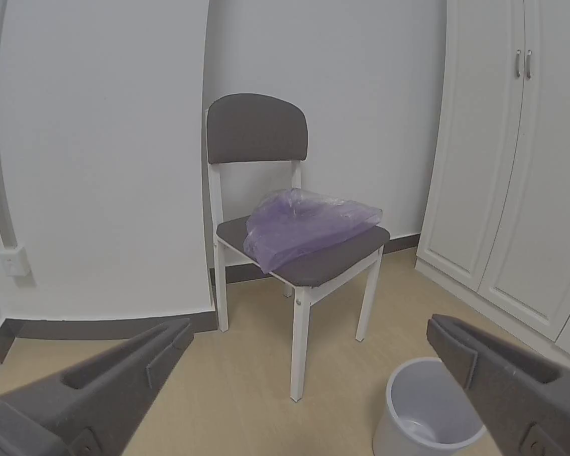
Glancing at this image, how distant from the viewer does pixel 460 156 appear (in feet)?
3.202

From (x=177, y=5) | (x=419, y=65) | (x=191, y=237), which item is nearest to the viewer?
(x=177, y=5)

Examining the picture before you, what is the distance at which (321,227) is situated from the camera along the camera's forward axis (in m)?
0.619

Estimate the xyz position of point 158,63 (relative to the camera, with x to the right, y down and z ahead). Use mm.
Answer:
(-342, -422, 568)

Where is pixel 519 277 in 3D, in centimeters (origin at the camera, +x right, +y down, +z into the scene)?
(89.9, 22.3, 78.4)

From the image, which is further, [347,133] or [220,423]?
[347,133]

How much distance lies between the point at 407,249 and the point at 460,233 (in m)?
0.507

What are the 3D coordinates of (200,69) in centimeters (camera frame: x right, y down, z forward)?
(-23.7, -42.0, 60.8)

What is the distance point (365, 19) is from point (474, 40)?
50.3 centimetres

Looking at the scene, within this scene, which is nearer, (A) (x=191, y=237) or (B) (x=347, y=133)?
(A) (x=191, y=237)

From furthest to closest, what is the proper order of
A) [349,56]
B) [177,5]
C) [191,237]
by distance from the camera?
[349,56], [191,237], [177,5]

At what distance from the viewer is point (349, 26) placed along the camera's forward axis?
0.921m

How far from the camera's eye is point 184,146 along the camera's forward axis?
0.677 metres

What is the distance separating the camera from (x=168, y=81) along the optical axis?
0.596m

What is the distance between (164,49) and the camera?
1.826 feet

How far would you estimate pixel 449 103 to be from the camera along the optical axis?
3.195 ft

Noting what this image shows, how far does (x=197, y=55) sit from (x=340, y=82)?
66.8 centimetres

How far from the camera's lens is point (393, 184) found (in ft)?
4.336

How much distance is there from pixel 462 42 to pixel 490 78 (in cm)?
23.6

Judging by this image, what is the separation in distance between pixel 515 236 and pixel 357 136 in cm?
81.0

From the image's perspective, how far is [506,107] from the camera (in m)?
0.721

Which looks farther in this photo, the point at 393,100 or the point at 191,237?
the point at 393,100

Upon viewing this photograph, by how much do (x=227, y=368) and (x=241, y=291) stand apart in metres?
0.404
